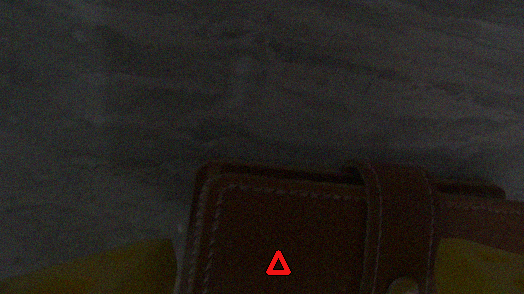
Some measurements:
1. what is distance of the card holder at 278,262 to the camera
The card holder at 278,262 sits about 3.4 inches away.
